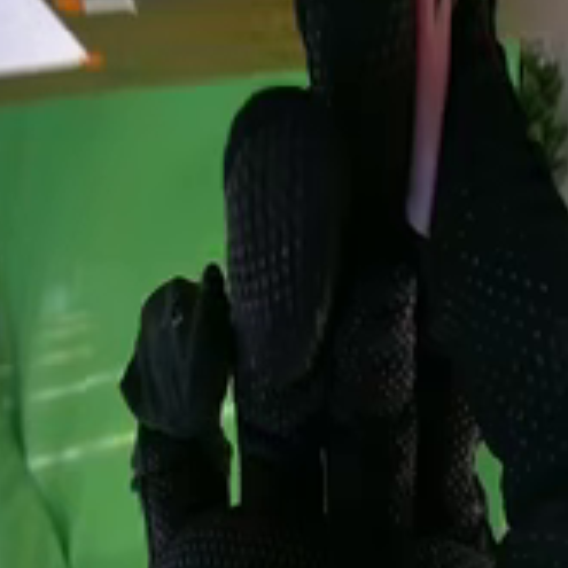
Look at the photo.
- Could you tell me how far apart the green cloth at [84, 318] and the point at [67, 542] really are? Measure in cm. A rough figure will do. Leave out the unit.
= 38
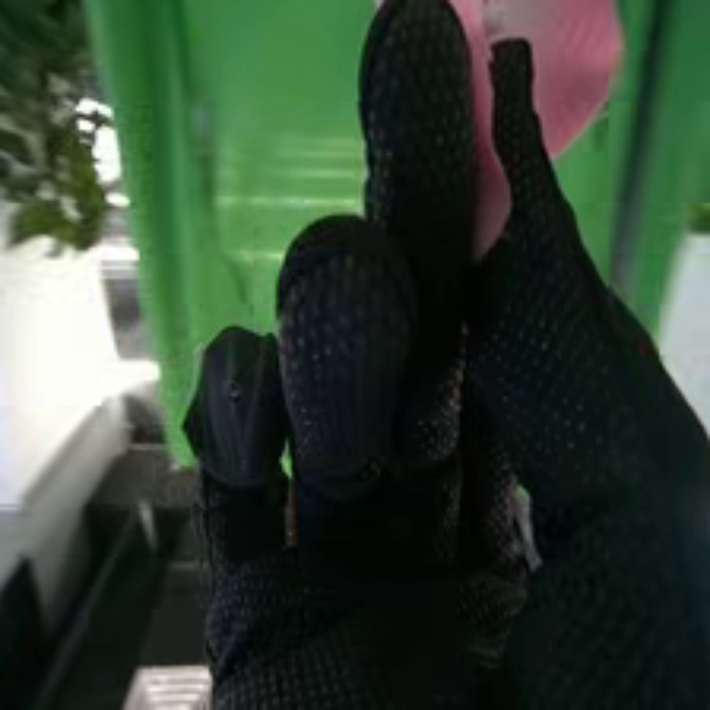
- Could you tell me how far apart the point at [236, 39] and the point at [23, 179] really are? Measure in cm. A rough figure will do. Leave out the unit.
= 209
